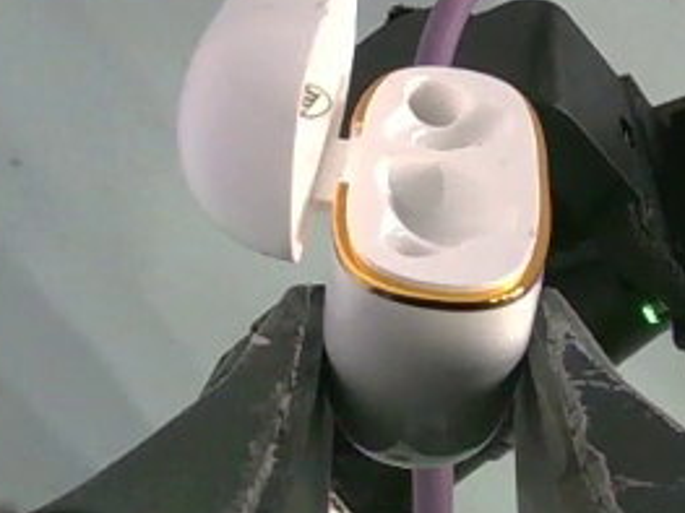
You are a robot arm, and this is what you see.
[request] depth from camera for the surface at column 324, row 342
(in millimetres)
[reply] The depth is 125 mm.
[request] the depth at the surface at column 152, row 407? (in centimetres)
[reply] 45.5 cm.
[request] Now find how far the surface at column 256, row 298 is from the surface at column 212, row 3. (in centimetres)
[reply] It's about 17.2 cm.
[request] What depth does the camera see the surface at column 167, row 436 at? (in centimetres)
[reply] 9.8 cm, roughly.
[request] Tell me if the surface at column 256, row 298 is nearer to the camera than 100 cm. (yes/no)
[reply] Yes.
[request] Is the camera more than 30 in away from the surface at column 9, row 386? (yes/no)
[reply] No.
